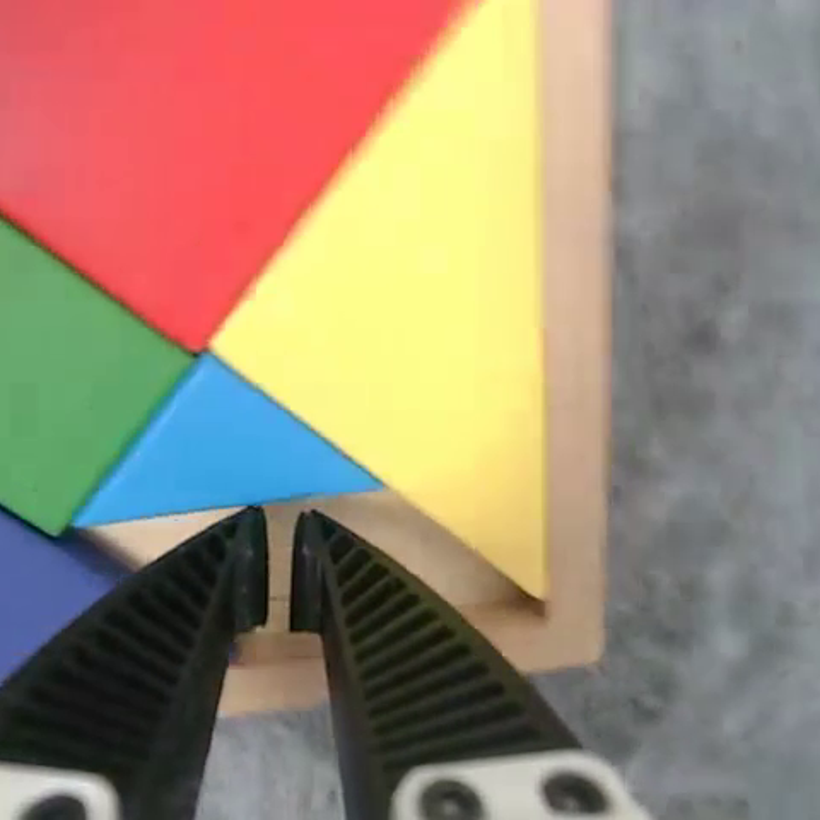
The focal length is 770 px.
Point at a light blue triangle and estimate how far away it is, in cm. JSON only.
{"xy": [212, 448], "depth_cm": 12.2}
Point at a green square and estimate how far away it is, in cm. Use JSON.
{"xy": [23, 366], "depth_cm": 11.1}
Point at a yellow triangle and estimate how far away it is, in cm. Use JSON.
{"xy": [448, 342], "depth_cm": 12.0}
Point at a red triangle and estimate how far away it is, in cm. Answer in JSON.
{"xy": [142, 120], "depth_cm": 10.3}
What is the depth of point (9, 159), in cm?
10.2
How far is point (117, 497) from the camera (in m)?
0.122
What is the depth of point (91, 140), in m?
0.103
